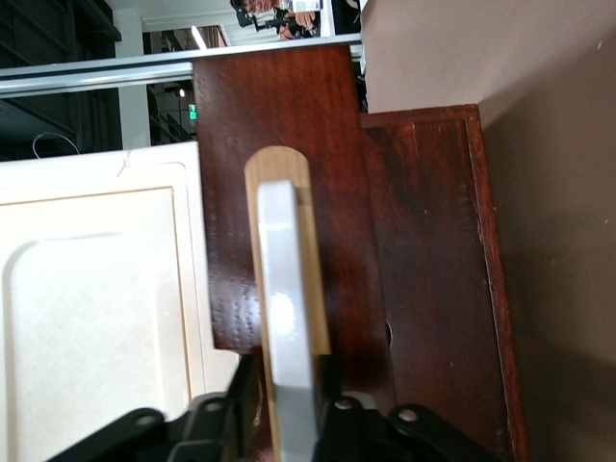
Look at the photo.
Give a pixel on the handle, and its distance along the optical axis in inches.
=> (287,319), 5.3 in
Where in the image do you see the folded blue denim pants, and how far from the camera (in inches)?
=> I can't spot any folded blue denim pants.
